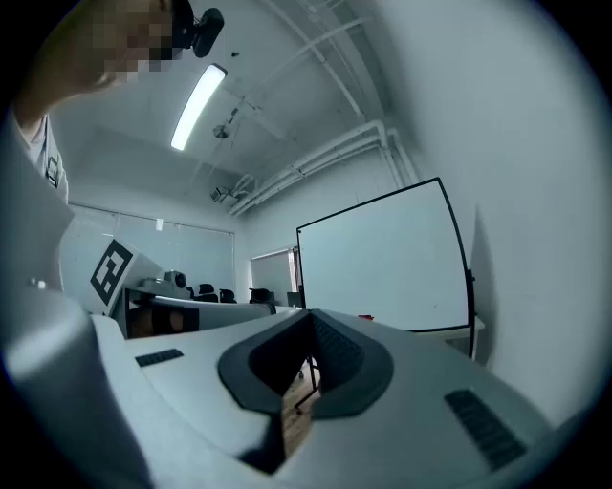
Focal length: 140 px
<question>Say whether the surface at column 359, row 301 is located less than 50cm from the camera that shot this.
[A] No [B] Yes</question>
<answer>[A] No</answer>
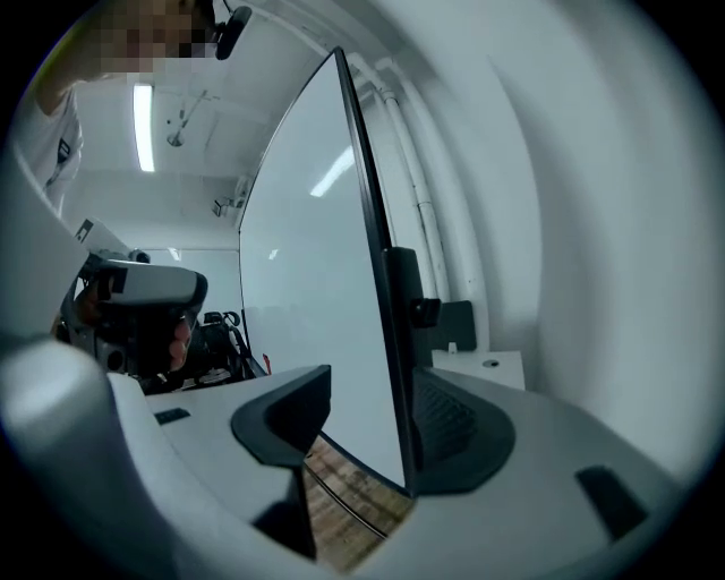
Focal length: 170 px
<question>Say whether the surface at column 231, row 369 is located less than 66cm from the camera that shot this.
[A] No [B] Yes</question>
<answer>[A] No</answer>
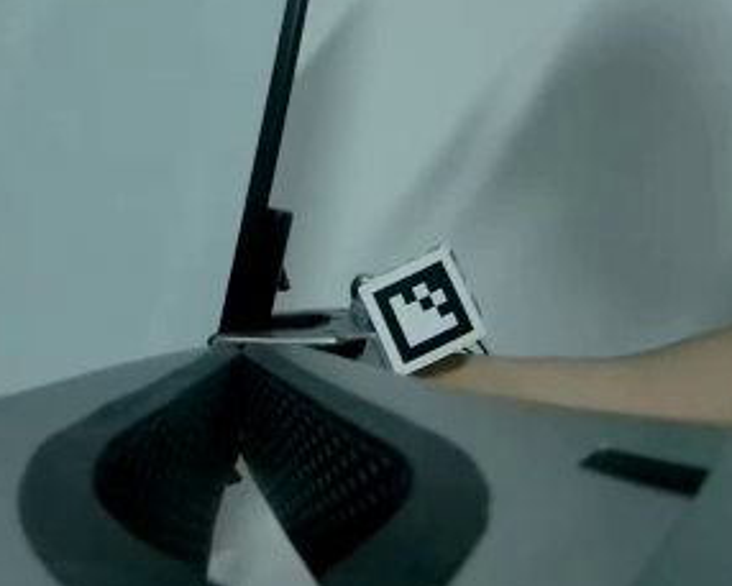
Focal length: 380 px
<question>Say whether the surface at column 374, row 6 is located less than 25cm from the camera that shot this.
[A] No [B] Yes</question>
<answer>[A] No</answer>
